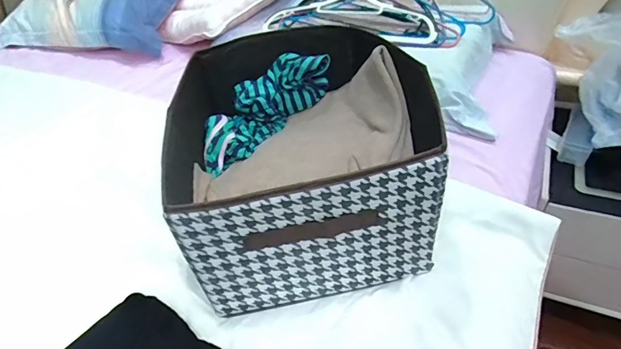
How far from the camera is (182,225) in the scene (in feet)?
1.297

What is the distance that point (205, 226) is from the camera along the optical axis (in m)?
0.398

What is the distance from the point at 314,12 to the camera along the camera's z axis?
2.982 feet

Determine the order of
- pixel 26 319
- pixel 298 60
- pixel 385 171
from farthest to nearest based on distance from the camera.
1. pixel 298 60
2. pixel 26 319
3. pixel 385 171

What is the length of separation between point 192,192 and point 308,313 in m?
0.217

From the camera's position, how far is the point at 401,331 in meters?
0.457

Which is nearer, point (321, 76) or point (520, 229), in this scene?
point (520, 229)

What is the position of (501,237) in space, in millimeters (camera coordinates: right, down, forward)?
(255, 83, 532)

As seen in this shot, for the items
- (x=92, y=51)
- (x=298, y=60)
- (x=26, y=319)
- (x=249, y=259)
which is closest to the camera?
(x=249, y=259)

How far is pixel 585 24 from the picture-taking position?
67.8 centimetres

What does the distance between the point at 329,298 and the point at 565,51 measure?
68.4 centimetres

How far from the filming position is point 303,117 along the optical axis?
731mm

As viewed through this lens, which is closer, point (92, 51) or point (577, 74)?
point (577, 74)

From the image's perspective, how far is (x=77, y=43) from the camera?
1.095 meters

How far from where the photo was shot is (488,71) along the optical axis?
78.5 centimetres

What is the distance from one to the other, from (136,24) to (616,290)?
125.2cm

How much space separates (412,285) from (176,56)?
84.2 cm

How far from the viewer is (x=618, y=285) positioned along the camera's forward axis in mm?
831

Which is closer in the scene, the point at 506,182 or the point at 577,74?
the point at 506,182

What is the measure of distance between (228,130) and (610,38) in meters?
0.667

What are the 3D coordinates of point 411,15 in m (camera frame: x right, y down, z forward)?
(0.191, -0.301, 0.755)

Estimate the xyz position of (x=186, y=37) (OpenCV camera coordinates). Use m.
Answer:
(-0.318, -0.351, 1.020)

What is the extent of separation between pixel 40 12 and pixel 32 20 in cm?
3.4
